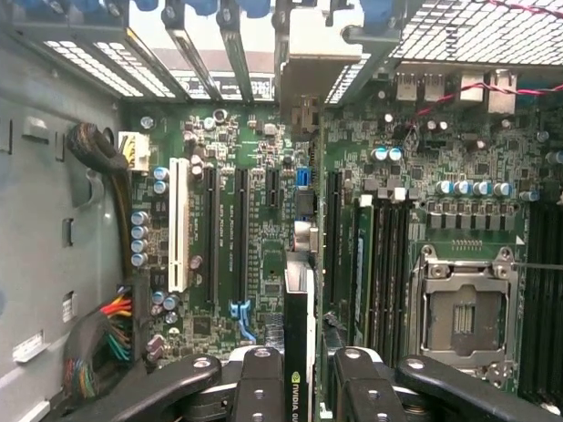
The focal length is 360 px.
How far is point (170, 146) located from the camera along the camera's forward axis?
0.240m

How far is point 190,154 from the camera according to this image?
24.1 centimetres

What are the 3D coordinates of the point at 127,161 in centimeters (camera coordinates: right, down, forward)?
(-8.7, -2.8, 20.4)

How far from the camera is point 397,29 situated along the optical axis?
133mm

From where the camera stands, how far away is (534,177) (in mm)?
246

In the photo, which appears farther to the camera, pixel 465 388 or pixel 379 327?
pixel 379 327

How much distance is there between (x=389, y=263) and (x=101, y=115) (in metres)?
0.206

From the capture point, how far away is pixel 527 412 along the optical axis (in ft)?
0.258

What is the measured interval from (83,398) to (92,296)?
55 mm

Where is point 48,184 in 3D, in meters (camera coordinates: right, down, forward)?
(-0.109, -0.012, 0.167)

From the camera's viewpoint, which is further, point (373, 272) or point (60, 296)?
point (373, 272)

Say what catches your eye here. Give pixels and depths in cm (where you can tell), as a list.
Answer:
- motherboard (232, 141): 24.2 cm
- gpu (297, 296)

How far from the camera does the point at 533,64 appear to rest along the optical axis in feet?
0.683

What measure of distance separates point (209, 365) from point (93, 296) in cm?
14.3

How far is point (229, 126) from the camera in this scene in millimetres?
241

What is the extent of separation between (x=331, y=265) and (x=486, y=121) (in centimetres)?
14.5

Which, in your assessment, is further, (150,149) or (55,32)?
(150,149)

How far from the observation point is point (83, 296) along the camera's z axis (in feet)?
0.650
